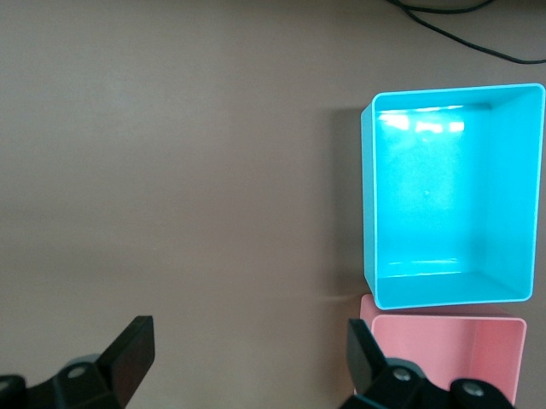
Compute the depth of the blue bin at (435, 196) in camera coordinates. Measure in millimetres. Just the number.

577

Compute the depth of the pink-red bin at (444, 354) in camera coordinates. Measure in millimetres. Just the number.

619

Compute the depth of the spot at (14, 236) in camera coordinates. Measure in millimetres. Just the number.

583

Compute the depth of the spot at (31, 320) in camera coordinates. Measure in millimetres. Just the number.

607

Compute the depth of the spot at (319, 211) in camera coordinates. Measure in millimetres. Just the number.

579

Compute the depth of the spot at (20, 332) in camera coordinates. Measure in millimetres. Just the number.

610

